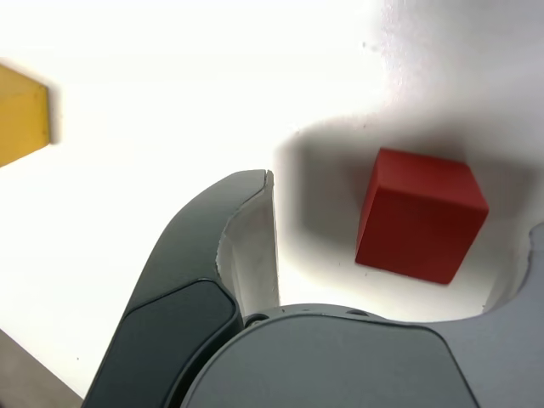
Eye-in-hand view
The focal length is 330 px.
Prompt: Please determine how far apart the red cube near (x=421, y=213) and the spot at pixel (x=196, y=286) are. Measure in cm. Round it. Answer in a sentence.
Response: The distance is about 9 cm.

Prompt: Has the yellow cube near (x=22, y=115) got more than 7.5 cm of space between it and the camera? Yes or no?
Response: yes

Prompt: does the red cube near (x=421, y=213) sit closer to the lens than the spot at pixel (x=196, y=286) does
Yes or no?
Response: no

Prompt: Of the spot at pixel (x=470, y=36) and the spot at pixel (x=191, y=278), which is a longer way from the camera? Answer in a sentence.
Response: The spot at pixel (x=470, y=36) is further away.

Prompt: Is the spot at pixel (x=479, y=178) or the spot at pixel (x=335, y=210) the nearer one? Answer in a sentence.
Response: The spot at pixel (x=479, y=178) is the nearer one.

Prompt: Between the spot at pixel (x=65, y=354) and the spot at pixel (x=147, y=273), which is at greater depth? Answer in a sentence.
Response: The spot at pixel (x=65, y=354) is the farther one.

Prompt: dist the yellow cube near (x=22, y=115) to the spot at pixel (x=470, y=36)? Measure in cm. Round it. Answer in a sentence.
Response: I get 23 cm.

